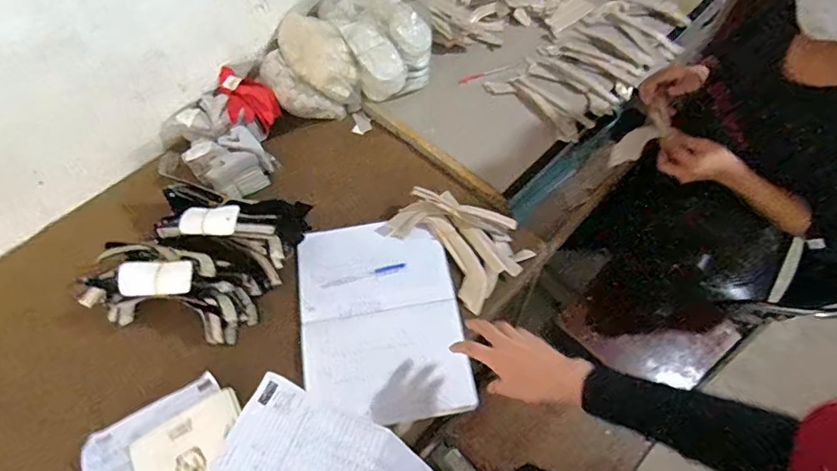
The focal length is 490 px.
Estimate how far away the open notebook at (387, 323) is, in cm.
77.3
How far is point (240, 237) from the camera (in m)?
0.781
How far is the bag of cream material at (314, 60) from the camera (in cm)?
99.1
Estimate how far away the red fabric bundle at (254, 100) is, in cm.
95.8
